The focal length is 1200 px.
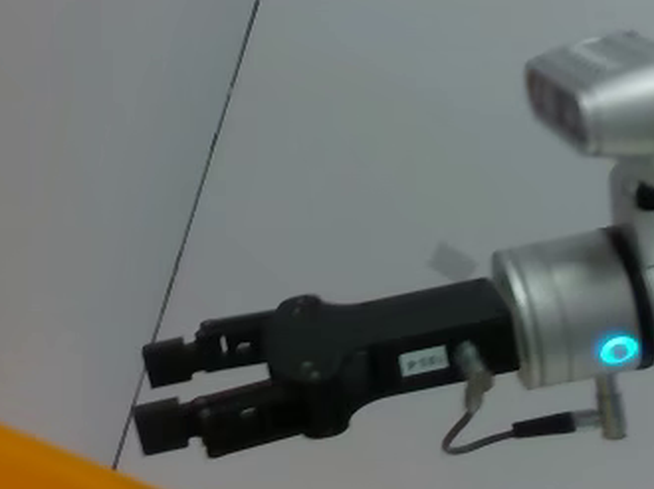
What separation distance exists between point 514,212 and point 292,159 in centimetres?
16.2

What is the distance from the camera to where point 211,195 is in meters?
0.88

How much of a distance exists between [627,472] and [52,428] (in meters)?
0.37

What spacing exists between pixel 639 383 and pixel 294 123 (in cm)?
29.3

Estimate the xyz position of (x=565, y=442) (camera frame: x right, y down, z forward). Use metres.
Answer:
(0.156, 0.130, 0.808)

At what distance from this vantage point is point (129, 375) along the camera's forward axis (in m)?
0.87

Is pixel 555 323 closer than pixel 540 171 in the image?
Yes

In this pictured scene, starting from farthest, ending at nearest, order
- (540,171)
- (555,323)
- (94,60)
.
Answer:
(540,171), (94,60), (555,323)

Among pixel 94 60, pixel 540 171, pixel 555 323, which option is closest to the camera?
pixel 555 323

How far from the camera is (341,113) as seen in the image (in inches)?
33.67

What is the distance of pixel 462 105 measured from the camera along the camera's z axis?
0.83 meters

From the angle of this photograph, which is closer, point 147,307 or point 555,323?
point 555,323

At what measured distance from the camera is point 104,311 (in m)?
0.81

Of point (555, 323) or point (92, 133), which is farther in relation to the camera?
point (92, 133)

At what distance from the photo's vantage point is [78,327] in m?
0.79

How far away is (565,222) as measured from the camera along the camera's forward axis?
2.663 feet

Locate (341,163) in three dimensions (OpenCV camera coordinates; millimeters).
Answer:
(11, -58, 854)

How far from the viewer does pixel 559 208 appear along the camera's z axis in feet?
2.67

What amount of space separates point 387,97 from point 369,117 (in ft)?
0.06

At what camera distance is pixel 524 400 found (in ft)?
2.68

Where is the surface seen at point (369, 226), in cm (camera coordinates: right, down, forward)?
(3.0, -1.3, 84.7)

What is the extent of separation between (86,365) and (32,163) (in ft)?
0.60

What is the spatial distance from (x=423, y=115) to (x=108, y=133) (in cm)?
22.4
